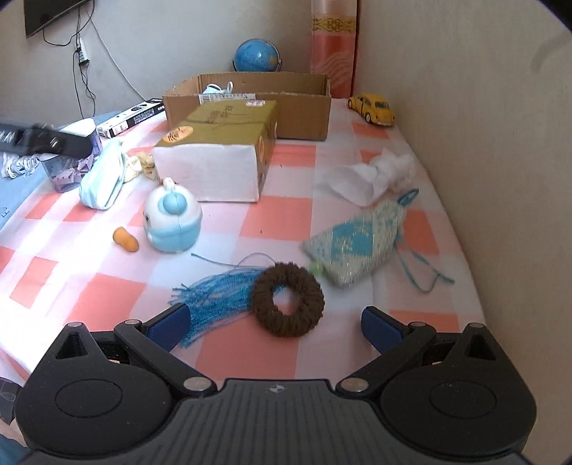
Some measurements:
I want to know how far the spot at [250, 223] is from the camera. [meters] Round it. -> 0.22 meters
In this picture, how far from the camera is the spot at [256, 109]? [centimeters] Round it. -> 25 centimeters
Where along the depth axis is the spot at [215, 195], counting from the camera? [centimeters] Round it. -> 23 centimeters
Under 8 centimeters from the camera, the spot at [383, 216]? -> No
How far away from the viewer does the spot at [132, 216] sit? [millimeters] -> 231 millimeters
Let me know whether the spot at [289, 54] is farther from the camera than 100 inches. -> No
